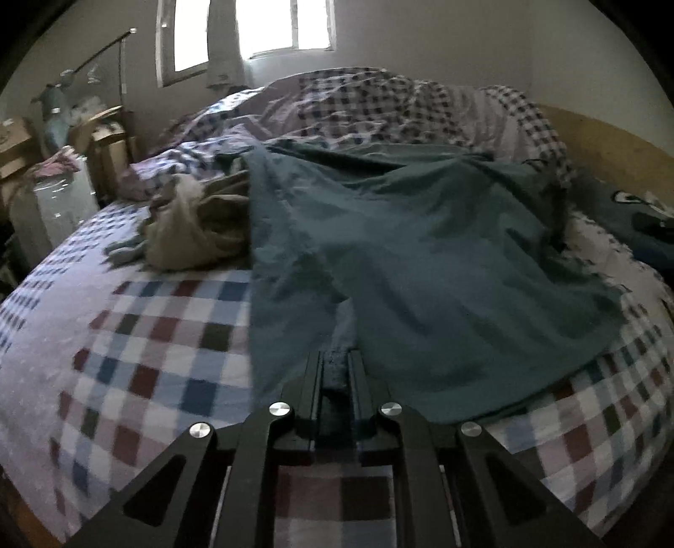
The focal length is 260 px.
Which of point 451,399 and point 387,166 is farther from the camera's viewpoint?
point 387,166

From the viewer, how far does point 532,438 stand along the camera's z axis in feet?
0.337

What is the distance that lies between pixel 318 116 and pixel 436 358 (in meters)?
0.765

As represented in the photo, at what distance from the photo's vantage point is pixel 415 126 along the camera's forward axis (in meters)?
0.642

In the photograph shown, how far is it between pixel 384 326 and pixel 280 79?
0.935 metres

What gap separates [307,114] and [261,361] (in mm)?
762

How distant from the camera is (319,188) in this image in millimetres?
329

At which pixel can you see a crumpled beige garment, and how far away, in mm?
[197,227], 224 mm

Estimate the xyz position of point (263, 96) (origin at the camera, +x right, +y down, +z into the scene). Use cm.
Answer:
(-23.4, -65.6, 66.5)

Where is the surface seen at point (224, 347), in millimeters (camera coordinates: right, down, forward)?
(-75, 39, 166)

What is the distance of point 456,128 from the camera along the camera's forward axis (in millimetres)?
704

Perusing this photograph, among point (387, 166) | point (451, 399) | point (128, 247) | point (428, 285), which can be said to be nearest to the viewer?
point (451, 399)

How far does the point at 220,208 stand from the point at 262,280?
104mm

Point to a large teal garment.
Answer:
[421, 252]

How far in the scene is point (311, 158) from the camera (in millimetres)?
419

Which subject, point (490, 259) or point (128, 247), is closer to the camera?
point (490, 259)

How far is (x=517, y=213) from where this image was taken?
0.866 ft

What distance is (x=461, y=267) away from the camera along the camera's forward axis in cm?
22.0

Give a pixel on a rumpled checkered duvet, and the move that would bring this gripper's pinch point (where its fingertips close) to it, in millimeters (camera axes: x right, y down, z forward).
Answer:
(378, 100), offset (155, -674, 556)

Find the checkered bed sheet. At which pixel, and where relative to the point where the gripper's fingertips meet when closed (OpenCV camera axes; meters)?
(168, 328), offset (-0.133, -0.005, 0.048)

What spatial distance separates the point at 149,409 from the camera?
5.02 inches
